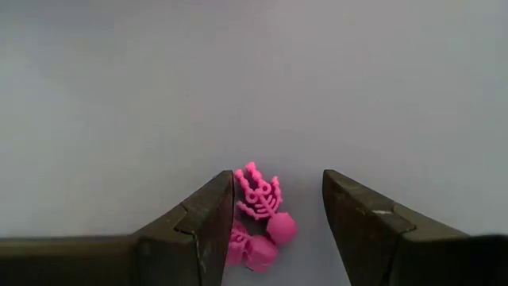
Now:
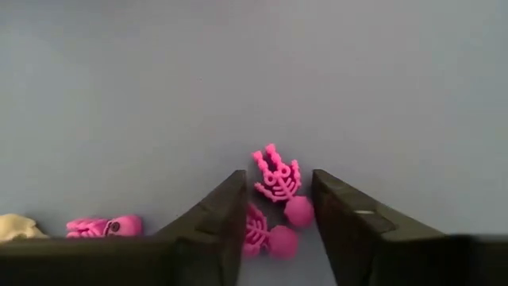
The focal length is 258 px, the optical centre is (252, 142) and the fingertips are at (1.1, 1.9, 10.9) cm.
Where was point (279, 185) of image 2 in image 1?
[261, 203]
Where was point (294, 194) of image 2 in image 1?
[276, 211]
